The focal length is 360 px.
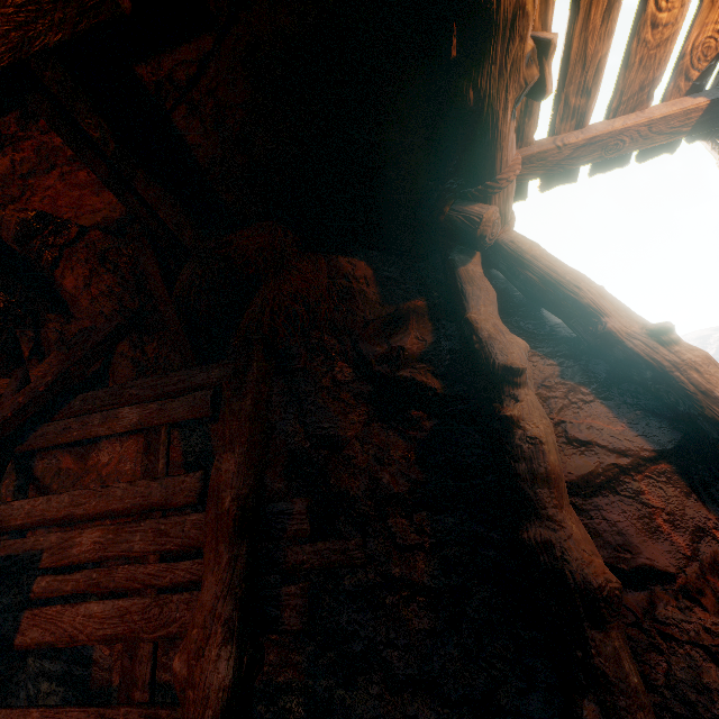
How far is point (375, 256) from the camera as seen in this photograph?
3.52m

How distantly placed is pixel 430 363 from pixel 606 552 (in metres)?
1.69

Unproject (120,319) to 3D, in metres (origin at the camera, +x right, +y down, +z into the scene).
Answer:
(-2.26, -0.38, 3.40)

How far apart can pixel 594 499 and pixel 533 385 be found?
2.65ft

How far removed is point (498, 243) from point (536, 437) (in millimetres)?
1795

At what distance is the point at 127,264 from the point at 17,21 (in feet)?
6.22

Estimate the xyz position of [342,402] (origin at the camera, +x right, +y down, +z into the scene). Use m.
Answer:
(-0.16, 0.39, 3.23)

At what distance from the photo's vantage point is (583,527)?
209cm

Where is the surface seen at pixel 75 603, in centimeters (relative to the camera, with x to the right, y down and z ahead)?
(-198, 170, 251)

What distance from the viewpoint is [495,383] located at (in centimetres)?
257

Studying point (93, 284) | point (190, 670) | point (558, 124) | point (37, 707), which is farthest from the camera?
point (93, 284)

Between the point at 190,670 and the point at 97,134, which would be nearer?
the point at 190,670

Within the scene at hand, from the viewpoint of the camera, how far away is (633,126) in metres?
2.96

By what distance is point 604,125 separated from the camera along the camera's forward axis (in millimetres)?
3016

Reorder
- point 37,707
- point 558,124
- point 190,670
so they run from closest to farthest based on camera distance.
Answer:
point 190,670 < point 37,707 < point 558,124

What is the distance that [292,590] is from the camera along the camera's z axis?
2188 millimetres

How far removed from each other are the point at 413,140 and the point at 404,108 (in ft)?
0.77

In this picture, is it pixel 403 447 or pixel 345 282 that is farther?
pixel 345 282

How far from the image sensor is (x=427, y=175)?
2.92 m

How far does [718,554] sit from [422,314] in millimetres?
2472

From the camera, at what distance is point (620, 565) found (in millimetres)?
2162

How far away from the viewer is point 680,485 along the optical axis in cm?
224

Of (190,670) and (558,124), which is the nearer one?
(190,670)
